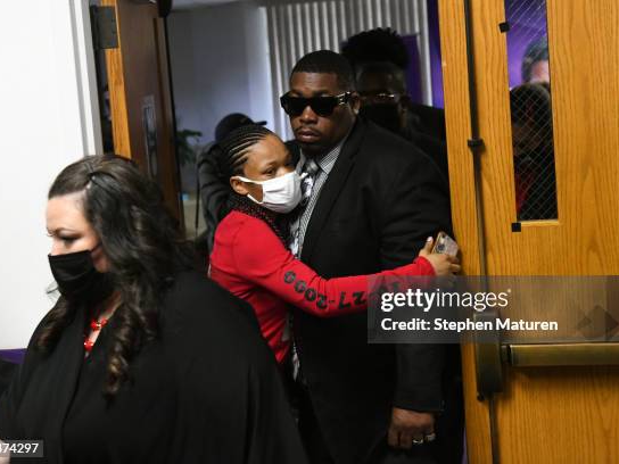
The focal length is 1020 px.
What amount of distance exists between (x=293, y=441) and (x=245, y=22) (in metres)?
8.03

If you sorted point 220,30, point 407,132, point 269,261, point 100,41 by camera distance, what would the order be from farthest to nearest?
point 220,30 → point 407,132 → point 100,41 → point 269,261

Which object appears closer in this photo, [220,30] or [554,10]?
[554,10]

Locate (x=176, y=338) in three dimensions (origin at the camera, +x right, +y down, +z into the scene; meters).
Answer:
(-0.28, 0.22, 2.13)

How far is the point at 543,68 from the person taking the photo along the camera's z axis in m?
2.88

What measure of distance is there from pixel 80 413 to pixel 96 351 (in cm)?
13

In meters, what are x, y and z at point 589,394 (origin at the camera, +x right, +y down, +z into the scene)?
(0.82, 0.47, 2.99)

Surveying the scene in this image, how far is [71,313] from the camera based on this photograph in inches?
89.9

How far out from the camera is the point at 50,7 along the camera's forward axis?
3.19 meters

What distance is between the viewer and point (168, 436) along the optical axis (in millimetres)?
2106

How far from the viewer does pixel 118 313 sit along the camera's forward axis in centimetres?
214

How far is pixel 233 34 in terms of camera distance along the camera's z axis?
9825 millimetres

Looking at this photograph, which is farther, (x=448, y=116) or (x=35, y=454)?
(x=448, y=116)

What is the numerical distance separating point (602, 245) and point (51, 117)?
5.65 feet

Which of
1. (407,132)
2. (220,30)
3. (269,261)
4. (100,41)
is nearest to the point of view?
(269,261)

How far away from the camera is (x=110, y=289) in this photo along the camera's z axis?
2.22 meters

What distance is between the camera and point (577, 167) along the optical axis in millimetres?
2873

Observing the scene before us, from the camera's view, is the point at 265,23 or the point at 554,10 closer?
the point at 554,10

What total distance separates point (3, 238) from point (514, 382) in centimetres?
168

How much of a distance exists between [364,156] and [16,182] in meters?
1.14

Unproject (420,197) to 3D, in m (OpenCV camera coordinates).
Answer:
(0.32, -0.10, 2.94)

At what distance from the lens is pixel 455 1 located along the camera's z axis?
2904 mm

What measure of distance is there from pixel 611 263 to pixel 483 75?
642 millimetres
